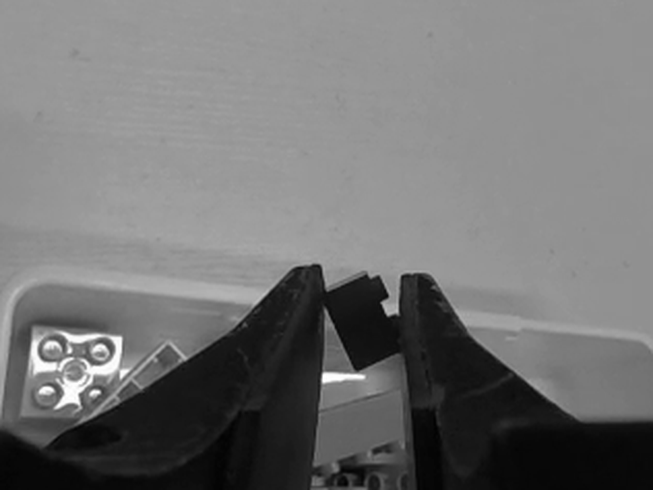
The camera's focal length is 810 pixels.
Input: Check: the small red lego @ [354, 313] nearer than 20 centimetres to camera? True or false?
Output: true
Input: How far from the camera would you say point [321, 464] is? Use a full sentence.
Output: Relative to the camera, point [321, 464] sits at a depth of 31 centimetres.
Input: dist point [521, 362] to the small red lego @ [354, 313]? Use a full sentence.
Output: Point [521, 362] and the small red lego @ [354, 313] sit about 26 centimetres from each other.
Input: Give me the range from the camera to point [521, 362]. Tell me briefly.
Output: The camera sees point [521, 362] at a depth of 39 centimetres.
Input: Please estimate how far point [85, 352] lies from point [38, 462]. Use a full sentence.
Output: A string stretched from point [85, 352] to point [38, 462] would measure 27 centimetres.
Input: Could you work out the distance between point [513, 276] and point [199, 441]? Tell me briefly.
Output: Going straight from point [513, 276] to point [199, 441] covers 36 centimetres.
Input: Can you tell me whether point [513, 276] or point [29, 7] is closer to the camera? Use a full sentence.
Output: Out of point [513, 276] and point [29, 7], closest to the camera is point [29, 7].
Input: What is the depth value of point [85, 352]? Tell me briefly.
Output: Judging by eye, point [85, 352] is 30 centimetres from the camera.
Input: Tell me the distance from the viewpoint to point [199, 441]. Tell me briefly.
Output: The camera is separated from point [199, 441] by 8 centimetres.
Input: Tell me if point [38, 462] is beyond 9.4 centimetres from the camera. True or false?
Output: false
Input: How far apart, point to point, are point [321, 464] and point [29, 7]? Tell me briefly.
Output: Going straight from point [321, 464] to point [29, 7] covers 22 centimetres.
